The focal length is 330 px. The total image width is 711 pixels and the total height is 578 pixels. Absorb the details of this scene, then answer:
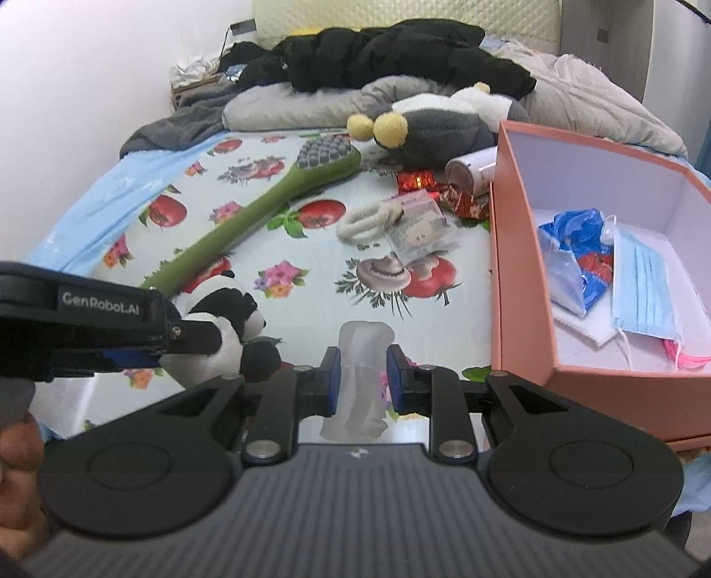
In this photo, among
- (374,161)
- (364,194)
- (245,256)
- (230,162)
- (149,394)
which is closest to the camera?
(149,394)

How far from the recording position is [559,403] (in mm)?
72

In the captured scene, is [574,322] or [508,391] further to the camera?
[574,322]

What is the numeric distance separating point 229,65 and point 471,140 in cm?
172.6

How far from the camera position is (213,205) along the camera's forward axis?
1.565 ft

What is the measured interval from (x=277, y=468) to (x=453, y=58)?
71.7cm

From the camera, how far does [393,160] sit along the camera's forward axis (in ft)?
1.756

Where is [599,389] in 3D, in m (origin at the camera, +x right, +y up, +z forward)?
(0.110, -0.052, 0.116)

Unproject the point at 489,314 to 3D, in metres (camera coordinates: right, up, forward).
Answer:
(0.121, -0.035, 0.291)

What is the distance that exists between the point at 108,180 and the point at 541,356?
963 millimetres

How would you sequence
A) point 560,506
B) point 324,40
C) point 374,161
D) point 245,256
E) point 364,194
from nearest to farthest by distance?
1. point 560,506
2. point 245,256
3. point 364,194
4. point 374,161
5. point 324,40

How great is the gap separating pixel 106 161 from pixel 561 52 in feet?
8.522

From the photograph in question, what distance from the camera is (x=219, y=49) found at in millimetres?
1570

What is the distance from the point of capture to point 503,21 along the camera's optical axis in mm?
1336

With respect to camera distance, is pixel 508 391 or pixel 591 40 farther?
pixel 591 40

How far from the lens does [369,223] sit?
1.222 ft

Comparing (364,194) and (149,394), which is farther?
(364,194)

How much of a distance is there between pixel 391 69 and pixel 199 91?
2.465ft

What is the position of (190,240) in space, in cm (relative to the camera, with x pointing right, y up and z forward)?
(-23.9, 5.1, 41.7)

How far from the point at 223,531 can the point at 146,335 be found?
99 mm

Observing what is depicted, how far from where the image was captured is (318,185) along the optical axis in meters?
0.473

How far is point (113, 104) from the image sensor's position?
3.616 ft

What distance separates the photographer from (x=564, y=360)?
0.240m
